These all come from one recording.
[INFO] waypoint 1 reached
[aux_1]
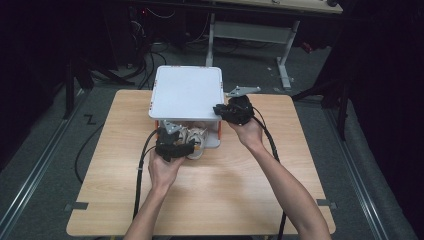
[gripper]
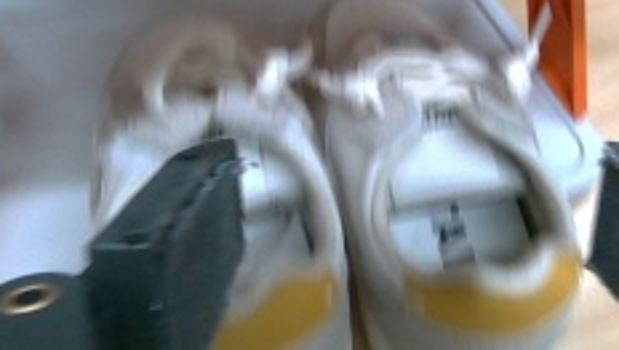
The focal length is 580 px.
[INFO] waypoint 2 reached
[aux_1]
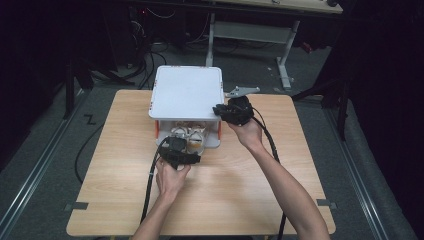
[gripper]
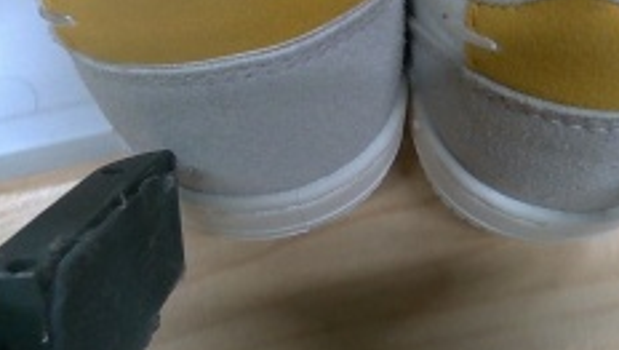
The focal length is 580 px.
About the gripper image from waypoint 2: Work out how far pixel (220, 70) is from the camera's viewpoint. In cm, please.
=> 7.7 cm.
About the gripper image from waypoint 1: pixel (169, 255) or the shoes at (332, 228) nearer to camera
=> Pixel (169, 255).
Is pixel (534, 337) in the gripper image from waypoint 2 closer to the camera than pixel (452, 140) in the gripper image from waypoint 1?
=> Yep.
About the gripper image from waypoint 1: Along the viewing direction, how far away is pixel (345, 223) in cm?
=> 15.6 cm.
